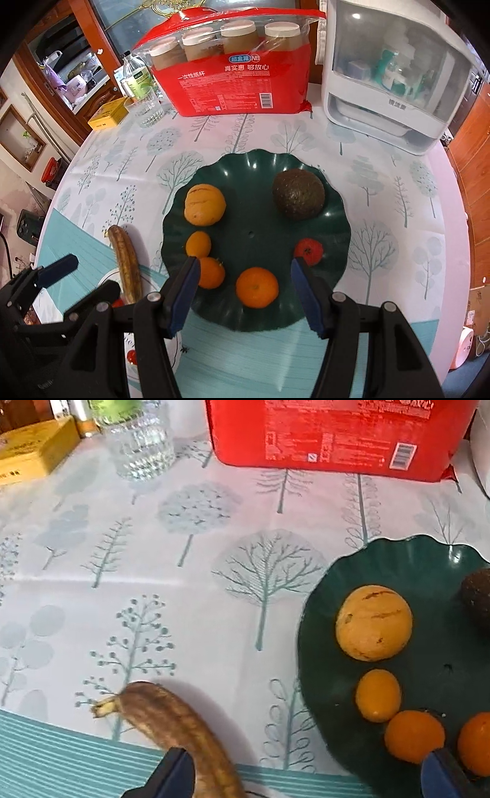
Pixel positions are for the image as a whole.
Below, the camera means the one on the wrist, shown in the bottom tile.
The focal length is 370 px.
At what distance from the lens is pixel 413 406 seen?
0.30 meters

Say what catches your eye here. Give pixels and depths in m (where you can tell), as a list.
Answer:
- striped yellow fruit (372, 623): 0.227 m
- glass (140, 436)
- small orange fruit (379, 695): 0.220 m
- dark green wavy plate (448, 638): 0.263 m
- yellow tin (25, 451): 0.437 m
- browned banana (194, 750)

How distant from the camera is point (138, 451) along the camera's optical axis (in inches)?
16.31

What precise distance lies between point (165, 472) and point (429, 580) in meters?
0.33

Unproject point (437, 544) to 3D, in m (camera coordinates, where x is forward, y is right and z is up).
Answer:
(0.300, 0.174, 0.056)

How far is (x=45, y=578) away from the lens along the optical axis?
34.6 cm

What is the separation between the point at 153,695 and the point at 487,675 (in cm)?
25.7

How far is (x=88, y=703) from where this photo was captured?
0.27m

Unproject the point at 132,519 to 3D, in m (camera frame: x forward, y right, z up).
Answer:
(0.380, -0.125, 0.089)

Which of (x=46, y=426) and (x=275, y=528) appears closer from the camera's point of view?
(x=275, y=528)

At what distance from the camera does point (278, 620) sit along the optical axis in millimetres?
294

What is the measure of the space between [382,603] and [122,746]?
0.21 m

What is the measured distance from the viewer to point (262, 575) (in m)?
0.32

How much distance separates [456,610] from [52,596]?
38.1 centimetres

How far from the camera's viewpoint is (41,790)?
0.740 ft

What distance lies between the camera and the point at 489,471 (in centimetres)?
34.1

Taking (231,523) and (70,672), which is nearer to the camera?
(70,672)

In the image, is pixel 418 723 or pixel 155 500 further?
pixel 155 500
